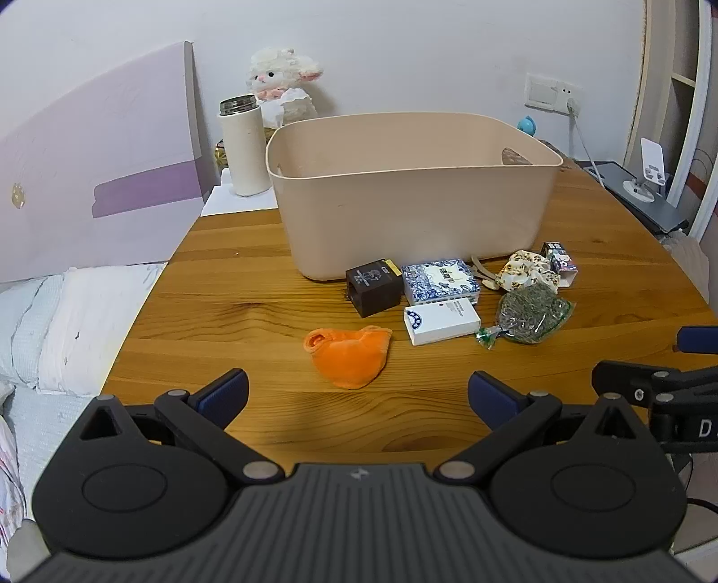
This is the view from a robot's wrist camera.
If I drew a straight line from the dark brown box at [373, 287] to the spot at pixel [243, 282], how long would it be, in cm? Around 14.7 cm.
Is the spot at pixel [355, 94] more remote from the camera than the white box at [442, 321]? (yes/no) yes
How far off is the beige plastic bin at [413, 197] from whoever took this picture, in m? Maybe 0.264 m.
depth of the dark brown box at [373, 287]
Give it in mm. Roughly 280 mm from the viewpoint.
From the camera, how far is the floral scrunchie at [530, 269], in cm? Close to 29.1 cm.
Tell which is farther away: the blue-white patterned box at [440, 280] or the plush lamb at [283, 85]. I'd go with the plush lamb.
